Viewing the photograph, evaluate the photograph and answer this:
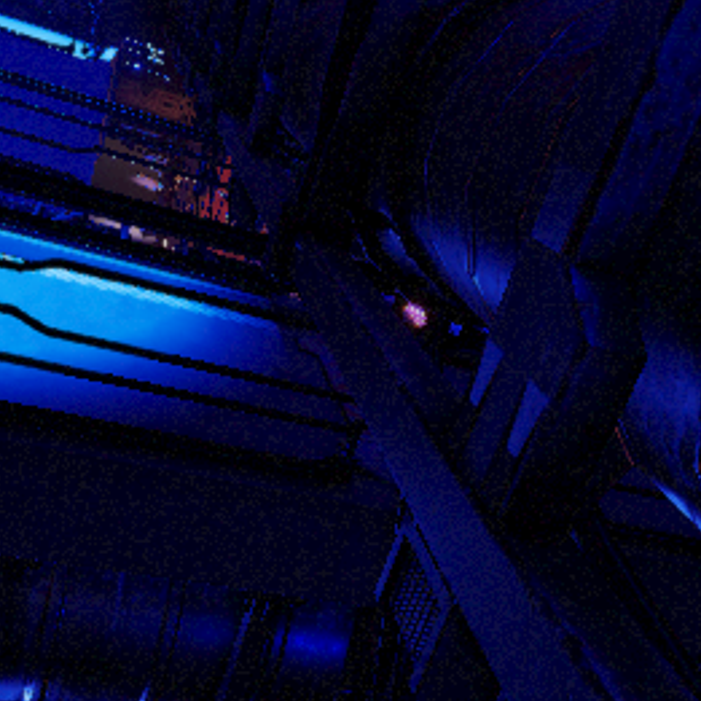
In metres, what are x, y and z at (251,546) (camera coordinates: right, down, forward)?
(-0.56, 1.12, 4.74)

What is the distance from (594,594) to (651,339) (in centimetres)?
60

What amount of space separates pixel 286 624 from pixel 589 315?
4.40m

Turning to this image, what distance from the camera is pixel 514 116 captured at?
2.72m

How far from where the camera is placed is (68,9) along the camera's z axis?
26.1m

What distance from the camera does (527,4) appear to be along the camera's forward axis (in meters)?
3.38

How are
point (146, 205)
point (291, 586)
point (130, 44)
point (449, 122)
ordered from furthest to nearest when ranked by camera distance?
point (130, 44) > point (291, 586) > point (146, 205) > point (449, 122)

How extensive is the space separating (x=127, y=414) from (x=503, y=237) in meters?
3.32

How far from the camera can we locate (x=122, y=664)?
17.1 feet

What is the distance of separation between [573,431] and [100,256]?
22.4 feet

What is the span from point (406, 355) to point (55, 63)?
17.4 meters

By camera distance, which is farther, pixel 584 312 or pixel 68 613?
pixel 68 613

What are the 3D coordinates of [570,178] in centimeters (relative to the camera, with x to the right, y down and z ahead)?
(41, -31, 166)

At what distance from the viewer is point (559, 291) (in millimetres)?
1644

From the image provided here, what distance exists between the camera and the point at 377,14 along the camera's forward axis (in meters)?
3.58

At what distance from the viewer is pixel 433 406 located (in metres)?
2.24

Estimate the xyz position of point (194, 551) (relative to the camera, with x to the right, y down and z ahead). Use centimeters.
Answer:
(-87, 114, 468)

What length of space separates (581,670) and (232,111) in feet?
26.1

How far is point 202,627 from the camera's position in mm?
5321

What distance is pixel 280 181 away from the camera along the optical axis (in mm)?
5242

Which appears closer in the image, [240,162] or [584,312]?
[584,312]

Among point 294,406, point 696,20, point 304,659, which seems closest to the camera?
point 696,20

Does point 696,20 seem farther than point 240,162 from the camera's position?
No
